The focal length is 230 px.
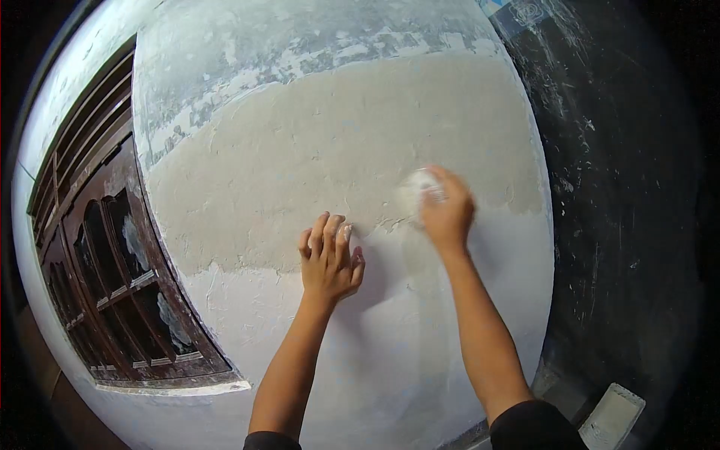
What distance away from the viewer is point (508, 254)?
0.460m

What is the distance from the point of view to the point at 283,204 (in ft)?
1.173

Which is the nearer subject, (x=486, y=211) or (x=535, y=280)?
(x=486, y=211)

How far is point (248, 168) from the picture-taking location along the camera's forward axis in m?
0.334

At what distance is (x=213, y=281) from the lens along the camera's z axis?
35.1 centimetres

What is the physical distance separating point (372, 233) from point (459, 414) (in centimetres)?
69.2

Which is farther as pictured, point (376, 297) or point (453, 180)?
point (376, 297)

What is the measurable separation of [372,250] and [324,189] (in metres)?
0.132

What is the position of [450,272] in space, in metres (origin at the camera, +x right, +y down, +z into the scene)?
(0.127, 0.058, 0.300)

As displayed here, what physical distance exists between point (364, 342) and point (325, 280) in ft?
0.625

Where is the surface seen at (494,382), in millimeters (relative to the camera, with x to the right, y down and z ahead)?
(183, 205, 220)

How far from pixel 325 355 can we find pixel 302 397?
0.621 feet

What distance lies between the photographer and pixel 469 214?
30.6 cm

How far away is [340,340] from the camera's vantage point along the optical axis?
1.403 ft

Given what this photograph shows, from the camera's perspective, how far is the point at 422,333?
0.451 m

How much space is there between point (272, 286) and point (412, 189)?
29.6cm

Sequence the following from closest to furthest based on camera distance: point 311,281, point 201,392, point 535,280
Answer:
point 311,281 → point 201,392 → point 535,280

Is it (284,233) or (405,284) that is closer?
(284,233)

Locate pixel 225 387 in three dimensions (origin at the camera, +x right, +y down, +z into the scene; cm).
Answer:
(-33.9, 39.8, 40.8)

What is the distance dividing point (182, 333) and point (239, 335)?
0.644 feet

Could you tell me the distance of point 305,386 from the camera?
0.257m

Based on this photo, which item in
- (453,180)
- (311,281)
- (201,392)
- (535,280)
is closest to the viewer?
(453,180)

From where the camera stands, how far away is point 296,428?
0.696 feet
